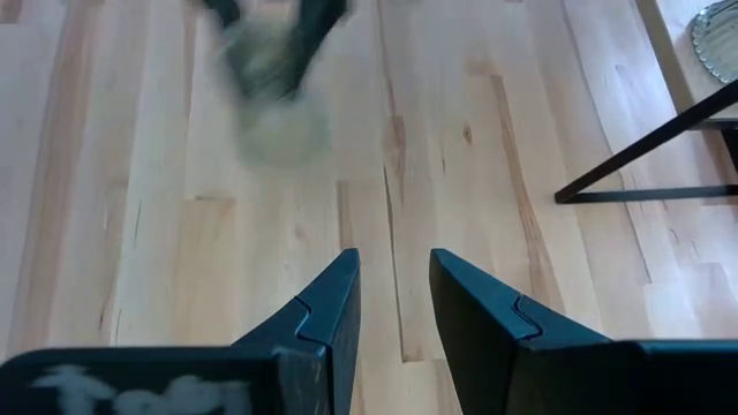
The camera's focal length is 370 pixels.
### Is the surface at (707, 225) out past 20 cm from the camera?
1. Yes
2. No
1

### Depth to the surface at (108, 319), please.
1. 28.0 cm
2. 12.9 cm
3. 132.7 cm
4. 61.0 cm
1

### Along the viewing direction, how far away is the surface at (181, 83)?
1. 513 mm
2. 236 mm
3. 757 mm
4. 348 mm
4

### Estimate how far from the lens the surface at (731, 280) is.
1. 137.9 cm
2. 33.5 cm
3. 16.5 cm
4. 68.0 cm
2

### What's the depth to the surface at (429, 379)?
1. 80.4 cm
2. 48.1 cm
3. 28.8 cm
3

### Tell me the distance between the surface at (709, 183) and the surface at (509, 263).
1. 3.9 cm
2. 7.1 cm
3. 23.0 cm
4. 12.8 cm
3

